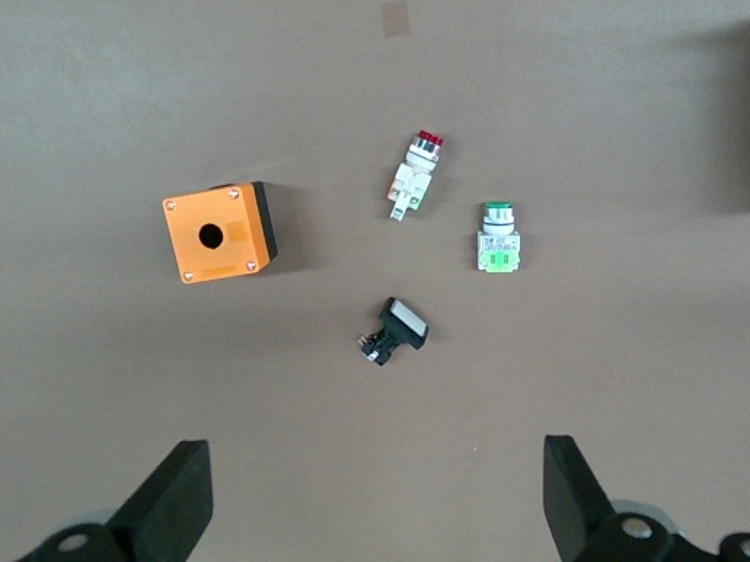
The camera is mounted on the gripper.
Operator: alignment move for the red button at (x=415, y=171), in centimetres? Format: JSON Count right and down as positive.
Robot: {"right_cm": 0.9, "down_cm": -9.1}
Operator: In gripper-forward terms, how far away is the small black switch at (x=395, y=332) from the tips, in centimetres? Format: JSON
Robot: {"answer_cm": 36.2}
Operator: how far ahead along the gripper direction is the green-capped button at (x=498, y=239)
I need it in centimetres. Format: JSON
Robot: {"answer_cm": 35.6}
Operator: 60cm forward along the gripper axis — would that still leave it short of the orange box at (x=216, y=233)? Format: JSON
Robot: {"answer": false}
